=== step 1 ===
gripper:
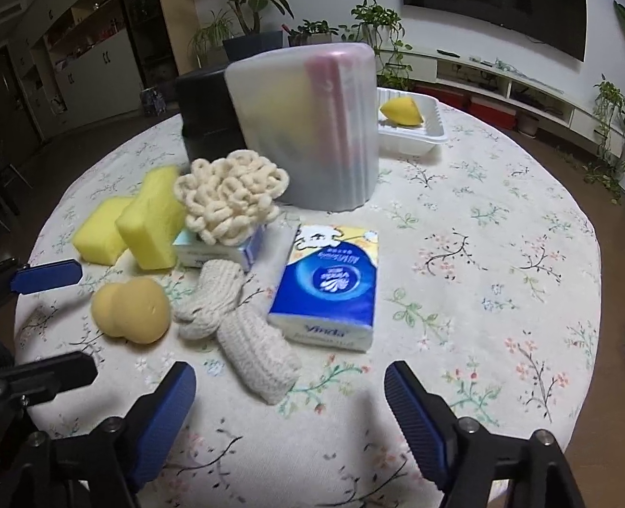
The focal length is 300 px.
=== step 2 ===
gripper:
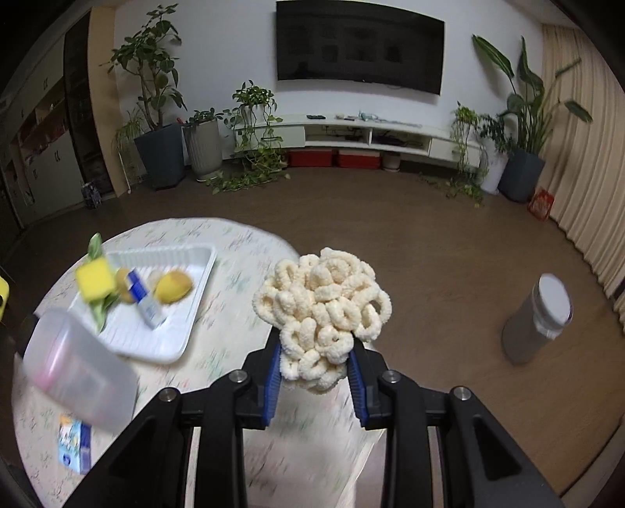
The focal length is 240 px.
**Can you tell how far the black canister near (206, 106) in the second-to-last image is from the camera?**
Measured from the camera, the black canister near (206, 106) in the second-to-last image is 22 centimetres away.

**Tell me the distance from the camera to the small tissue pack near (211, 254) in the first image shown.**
The distance from the camera to the small tissue pack near (211, 254) in the first image shown is 18 centimetres.

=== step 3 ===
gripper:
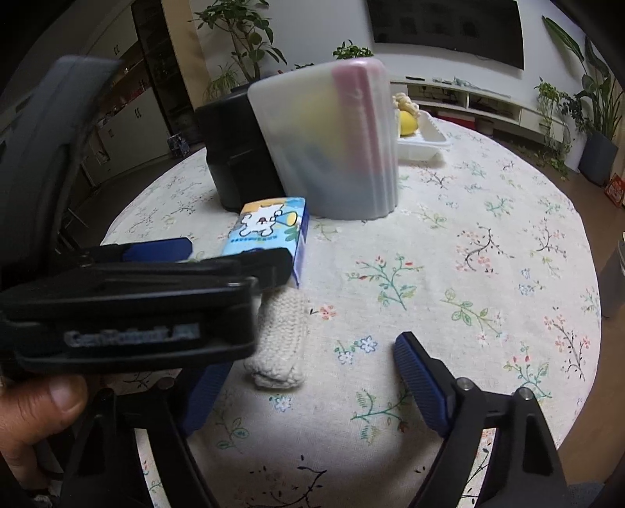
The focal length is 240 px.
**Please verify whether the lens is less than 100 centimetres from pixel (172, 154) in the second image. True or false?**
False

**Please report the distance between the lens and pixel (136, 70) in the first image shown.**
From the lens, pixel (136, 70) in the first image shown is about 197 centimetres away.

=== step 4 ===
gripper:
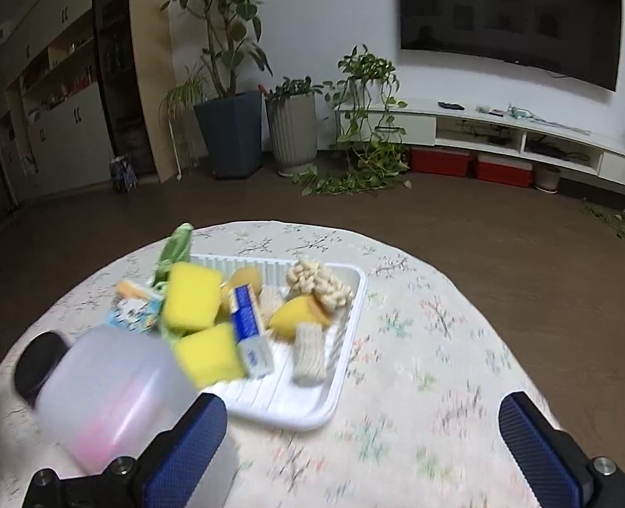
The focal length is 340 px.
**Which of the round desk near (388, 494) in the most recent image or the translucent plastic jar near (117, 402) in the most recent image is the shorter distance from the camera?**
Comparing the round desk near (388, 494) in the most recent image and the translucent plastic jar near (117, 402) in the most recent image, the smaller distance from the camera belongs to the translucent plastic jar.

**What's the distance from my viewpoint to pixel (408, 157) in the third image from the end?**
Relative to the camera, pixel (408, 157) in the third image from the end sits at a depth of 179 centimetres.

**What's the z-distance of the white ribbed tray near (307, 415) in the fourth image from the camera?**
The white ribbed tray near (307, 415) in the fourth image is at a depth of 22 centimetres.

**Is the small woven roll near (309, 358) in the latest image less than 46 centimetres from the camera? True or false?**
True

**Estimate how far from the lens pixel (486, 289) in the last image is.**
The z-distance from the camera to pixel (486, 289) in the last image is 100 centimetres.

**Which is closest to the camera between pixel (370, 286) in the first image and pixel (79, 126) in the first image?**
Looking at pixel (370, 286) in the first image and pixel (79, 126) in the first image, the camera sits closer to pixel (370, 286) in the first image.

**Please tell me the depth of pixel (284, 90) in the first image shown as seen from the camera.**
Looking through the camera, pixel (284, 90) in the first image shown is about 18 centimetres away.

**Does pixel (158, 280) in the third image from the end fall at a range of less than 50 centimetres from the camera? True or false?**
True

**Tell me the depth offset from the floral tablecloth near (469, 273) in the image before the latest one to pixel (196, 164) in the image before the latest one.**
Subtracting the depth of the floral tablecloth near (469, 273) in the image before the latest one from that of pixel (196, 164) in the image before the latest one gives 24 centimetres.

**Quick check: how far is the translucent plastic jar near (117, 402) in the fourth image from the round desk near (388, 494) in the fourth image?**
The round desk near (388, 494) in the fourth image lies at a distance from the translucent plastic jar near (117, 402) in the fourth image of about 19 centimetres.

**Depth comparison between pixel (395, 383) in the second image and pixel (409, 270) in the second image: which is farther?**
When pixel (395, 383) in the second image and pixel (409, 270) in the second image are compared by camera distance, the farther is pixel (409, 270) in the second image.

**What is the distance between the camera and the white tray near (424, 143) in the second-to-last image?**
Seen from the camera, the white tray near (424, 143) in the second-to-last image lies at a depth of 21 centimetres.

